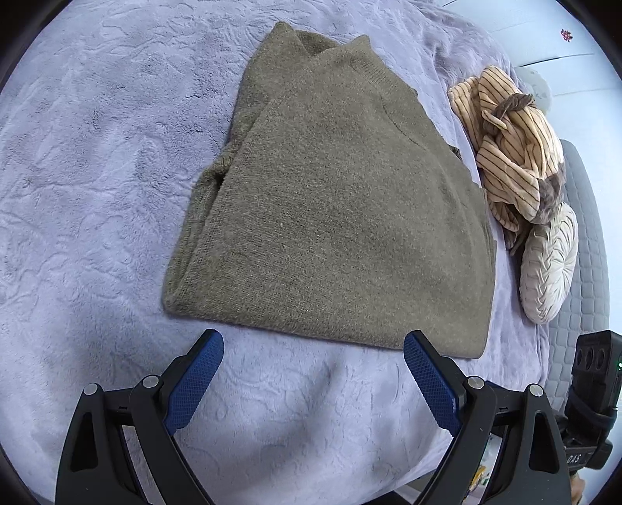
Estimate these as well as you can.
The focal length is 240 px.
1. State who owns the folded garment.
Can't tell from the photo
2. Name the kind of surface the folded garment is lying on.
A soft, pale lavender blanket
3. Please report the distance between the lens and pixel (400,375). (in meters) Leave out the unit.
0.194
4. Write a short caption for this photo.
Robot grippers facing a folded olive-brown garment
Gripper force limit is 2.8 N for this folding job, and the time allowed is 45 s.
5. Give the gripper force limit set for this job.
2.8 N
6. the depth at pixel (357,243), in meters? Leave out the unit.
0.154
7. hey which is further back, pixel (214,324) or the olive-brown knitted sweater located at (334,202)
olive-brown knitted sweater located at (334,202)
